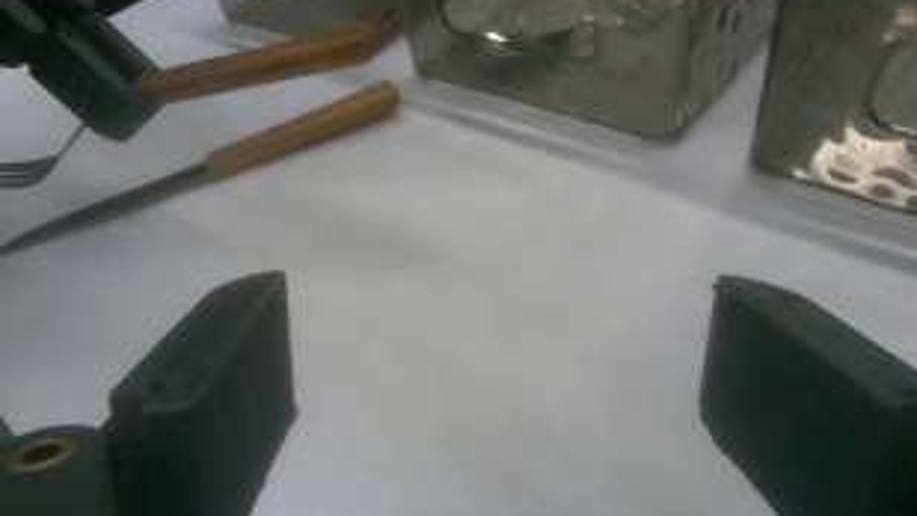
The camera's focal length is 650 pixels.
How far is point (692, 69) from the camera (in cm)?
24.8
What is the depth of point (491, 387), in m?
0.199
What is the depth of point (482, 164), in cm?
28.0
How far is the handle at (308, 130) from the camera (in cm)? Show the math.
True span ≈ 9.7 cm
Edges: (208, 172), (397, 93)
Apparent span = √((397 - 208)² + (172 - 93)²) = 205 px
Distance from the camera = focal length · true span / apparent span = 650 · 9.7 / 205 = 30.8 cm
